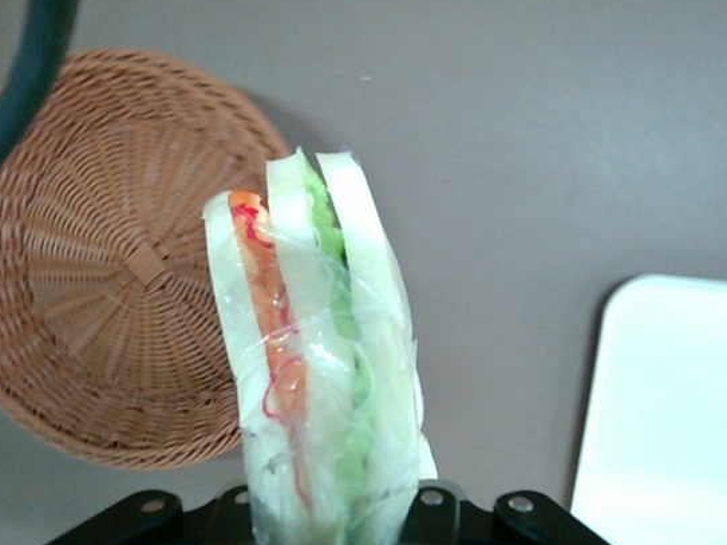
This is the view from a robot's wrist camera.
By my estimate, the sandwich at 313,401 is twelve centimetres from the camera.
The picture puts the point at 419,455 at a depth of twelve centimetres.
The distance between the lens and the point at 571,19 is thirty-five centimetres.
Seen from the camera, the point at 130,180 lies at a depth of forty centimetres.
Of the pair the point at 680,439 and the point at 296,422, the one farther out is the point at 680,439.
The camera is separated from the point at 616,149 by thirty-six centimetres.
